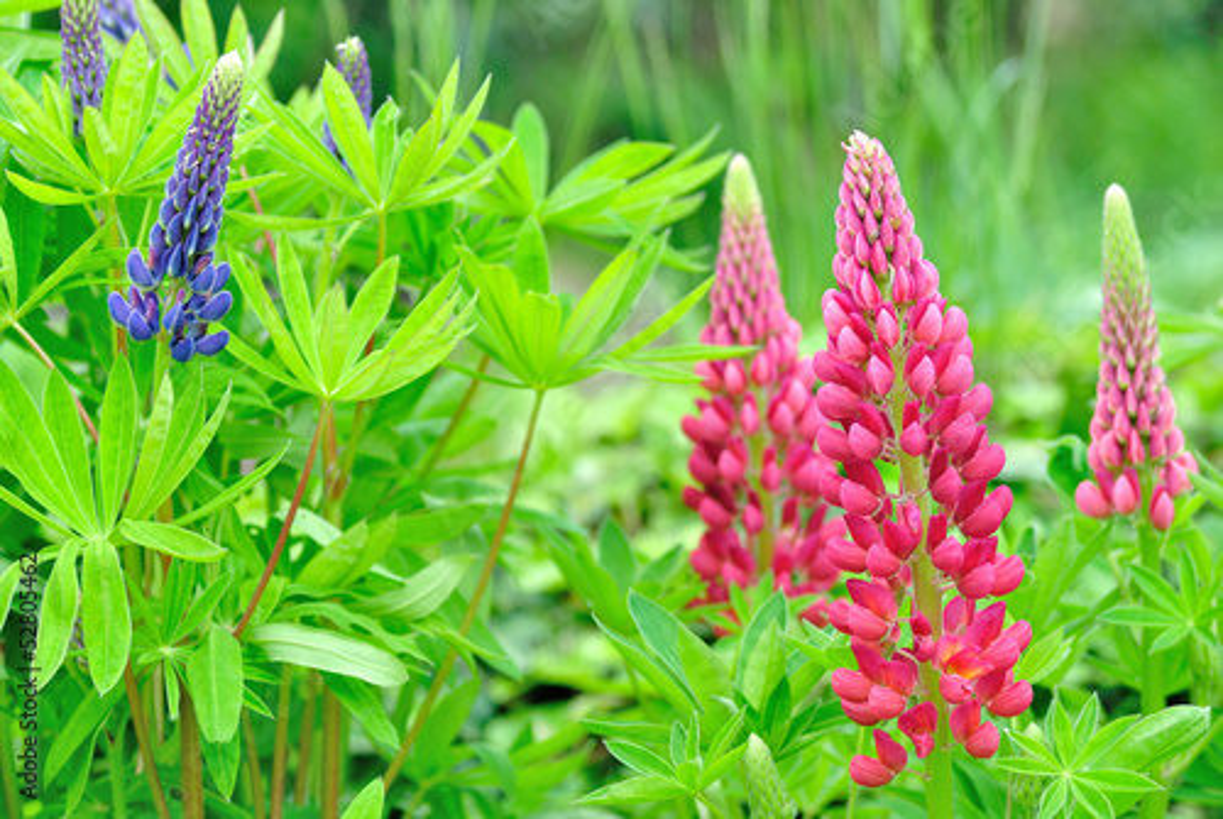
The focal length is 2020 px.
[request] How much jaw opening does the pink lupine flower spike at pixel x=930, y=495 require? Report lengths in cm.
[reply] 7.8 centimetres or so.
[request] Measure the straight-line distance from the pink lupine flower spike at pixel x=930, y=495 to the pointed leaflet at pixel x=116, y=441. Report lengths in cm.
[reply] It comes to 36.0 centimetres.
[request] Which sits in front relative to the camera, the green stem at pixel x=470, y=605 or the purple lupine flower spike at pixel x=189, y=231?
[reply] I'd say the purple lupine flower spike.
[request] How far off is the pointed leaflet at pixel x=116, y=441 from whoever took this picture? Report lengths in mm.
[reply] The depth is 874 millimetres.
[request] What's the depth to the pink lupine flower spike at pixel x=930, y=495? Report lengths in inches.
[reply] I'd estimate 35.8 inches.
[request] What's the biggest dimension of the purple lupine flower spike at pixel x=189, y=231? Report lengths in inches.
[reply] 5.3 inches, roughly.
